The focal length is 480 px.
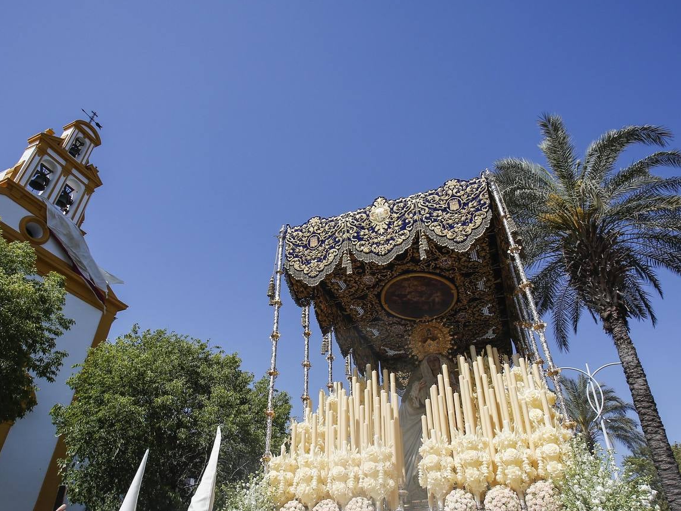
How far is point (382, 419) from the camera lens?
7692 mm

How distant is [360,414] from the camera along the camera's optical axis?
7.76 metres

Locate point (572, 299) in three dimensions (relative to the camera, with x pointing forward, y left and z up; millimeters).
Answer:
(11853, -5877, -1111)

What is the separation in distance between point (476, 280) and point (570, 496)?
4.81 m

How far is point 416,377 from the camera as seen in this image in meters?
10.1

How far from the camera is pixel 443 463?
644cm

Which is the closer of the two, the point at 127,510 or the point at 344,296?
the point at 127,510

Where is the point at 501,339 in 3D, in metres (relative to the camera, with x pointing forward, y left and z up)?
(10.94, -3.74, -1.96)

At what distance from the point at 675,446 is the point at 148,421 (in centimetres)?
3034

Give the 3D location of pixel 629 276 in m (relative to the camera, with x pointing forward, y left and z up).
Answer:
(10.82, -6.71, -0.48)

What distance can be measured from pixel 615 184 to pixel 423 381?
19.9 feet

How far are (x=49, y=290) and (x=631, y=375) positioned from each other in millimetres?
11486

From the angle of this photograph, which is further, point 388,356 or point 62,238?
point 62,238

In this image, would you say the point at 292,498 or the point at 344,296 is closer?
the point at 292,498

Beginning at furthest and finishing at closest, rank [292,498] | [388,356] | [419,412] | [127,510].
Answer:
[388,356] > [419,412] > [292,498] > [127,510]

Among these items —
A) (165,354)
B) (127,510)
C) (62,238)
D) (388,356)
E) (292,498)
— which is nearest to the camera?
(127,510)

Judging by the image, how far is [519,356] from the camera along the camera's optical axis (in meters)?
7.95

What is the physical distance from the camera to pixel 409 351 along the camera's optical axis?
1098 centimetres

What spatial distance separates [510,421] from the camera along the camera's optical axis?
6.94m

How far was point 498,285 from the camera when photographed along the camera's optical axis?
9870mm

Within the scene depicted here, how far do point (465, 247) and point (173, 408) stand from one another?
923cm

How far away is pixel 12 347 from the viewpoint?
8689 millimetres

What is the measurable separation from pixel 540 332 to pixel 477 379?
143cm
